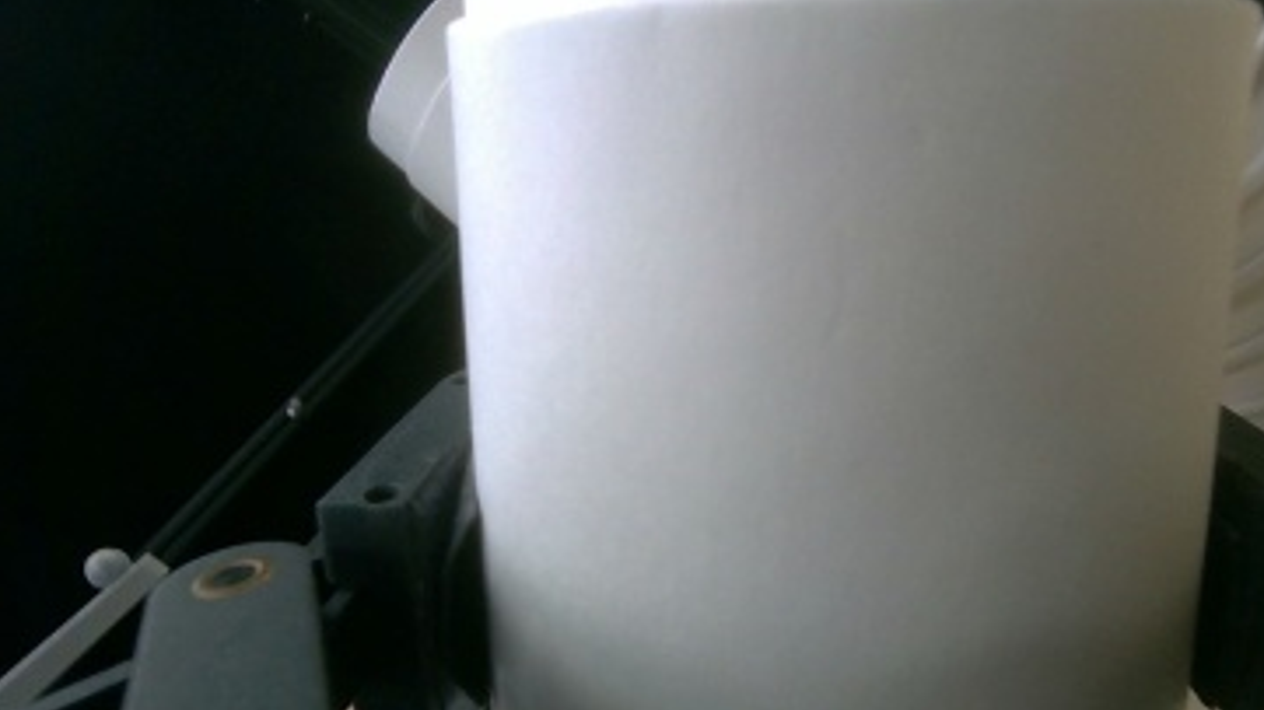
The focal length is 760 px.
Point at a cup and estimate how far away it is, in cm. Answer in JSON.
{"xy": [849, 403], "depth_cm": 5.2}
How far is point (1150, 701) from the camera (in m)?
0.065
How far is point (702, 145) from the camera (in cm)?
4.9
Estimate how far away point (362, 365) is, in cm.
132.0
